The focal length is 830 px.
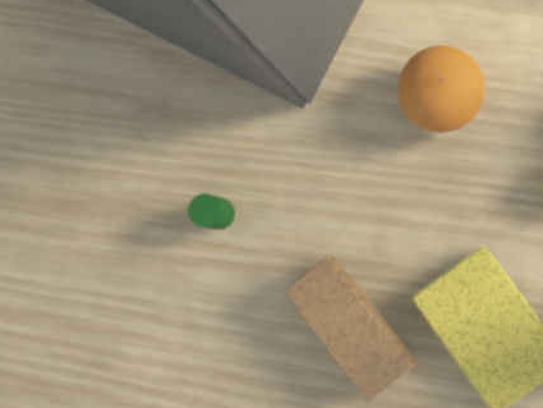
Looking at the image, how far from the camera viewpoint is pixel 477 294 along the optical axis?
63.4 cm

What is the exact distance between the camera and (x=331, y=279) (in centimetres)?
64.7

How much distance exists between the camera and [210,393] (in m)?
0.707

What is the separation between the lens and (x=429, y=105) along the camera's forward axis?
62.4 cm

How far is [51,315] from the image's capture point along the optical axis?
74.5 cm
